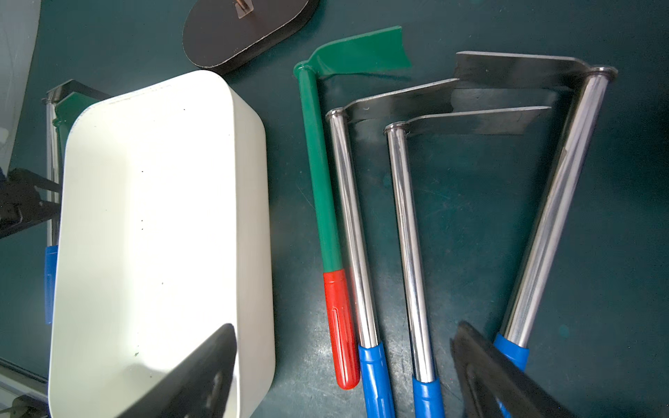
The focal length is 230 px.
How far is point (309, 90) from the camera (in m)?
0.28
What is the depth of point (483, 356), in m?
0.08
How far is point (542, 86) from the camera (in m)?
0.24
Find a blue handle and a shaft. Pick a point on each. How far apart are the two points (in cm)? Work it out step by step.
Blue handle: at (379, 404), depth ≈ 22.7 cm
Shaft: at (416, 309), depth ≈ 23.1 cm
Offset across the image ≈ 9.2 cm
Depth offset = 23.1 - 22.7 = 0.4 cm
Distance = sqrt(offset across the image^2 + depth offset^2) = sqrt(9.2^2 + 0.4^2) = 9.2 cm
